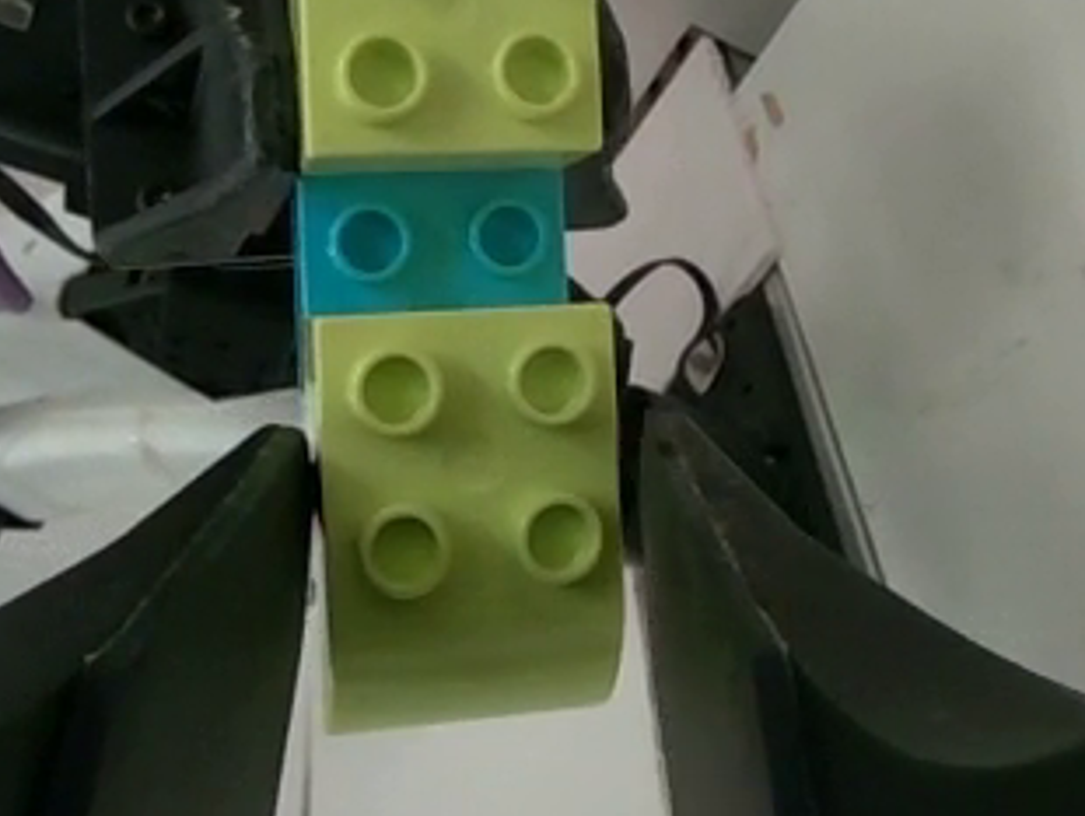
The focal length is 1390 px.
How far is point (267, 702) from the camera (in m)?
0.111
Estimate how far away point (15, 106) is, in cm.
30.3
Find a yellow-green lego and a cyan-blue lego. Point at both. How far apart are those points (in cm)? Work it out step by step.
Yellow-green lego: pixel (467, 429), depth ≈ 13.8 cm
Cyan-blue lego: pixel (390, 239), depth ≈ 14.6 cm
Gap in the image plane ≈ 2.1 cm
Depth gap = 14.6 - 13.8 = 0.8 cm
Distance = sqrt(gap in the image plane^2 + depth gap^2) = sqrt(2.1^2 + 0.8^2) = 2.2 cm
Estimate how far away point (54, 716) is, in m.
0.072
